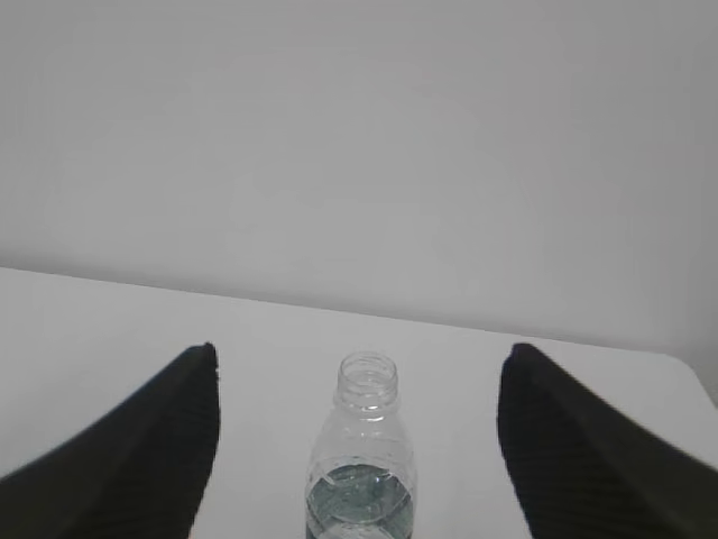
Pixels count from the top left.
After a 9 inches push forward along its pointing axis, is the end effector still shy of the bottle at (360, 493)? Yes or no?
Answer: No
how much do we translate the arm in the plane perpendicular to the gripper's axis to target the bottle
Answer: 0.1 inches to the right, 5.8 inches down
